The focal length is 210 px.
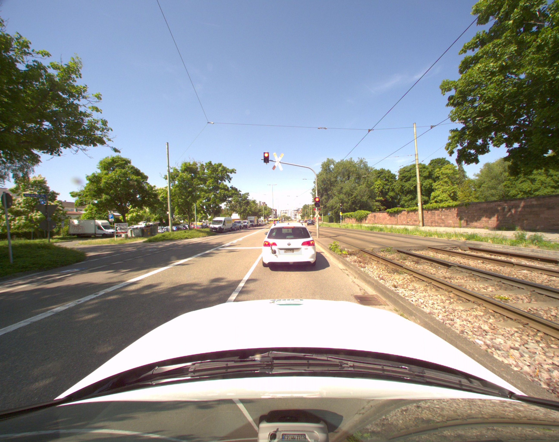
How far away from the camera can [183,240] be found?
20.5 m

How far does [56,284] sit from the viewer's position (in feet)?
18.8

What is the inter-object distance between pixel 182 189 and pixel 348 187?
3808cm

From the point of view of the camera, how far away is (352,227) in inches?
1038

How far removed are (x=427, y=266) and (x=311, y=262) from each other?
3.68m

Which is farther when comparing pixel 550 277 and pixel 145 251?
pixel 145 251

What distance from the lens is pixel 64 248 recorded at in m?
11.6

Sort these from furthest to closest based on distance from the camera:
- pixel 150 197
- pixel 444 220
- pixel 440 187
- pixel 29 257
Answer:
pixel 440 187, pixel 150 197, pixel 444 220, pixel 29 257

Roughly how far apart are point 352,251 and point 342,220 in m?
47.1

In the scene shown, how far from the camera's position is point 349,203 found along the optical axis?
2061 inches

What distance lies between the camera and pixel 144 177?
2762 centimetres

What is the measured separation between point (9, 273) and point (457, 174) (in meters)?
92.5

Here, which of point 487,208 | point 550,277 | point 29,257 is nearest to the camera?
point 550,277

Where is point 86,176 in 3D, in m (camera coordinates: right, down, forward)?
(-21.10, -4.57, 22.39)

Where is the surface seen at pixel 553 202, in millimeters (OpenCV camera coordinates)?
(14670, -930, 11364)

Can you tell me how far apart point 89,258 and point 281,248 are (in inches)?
471

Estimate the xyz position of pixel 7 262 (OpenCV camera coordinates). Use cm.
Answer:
(-1102, 168, 836)

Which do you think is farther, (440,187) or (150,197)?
(440,187)

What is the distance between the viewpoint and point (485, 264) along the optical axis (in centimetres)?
638

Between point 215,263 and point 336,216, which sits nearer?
point 215,263

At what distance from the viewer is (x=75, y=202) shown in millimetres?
20784

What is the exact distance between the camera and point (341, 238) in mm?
14372

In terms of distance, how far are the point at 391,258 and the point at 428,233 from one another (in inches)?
272
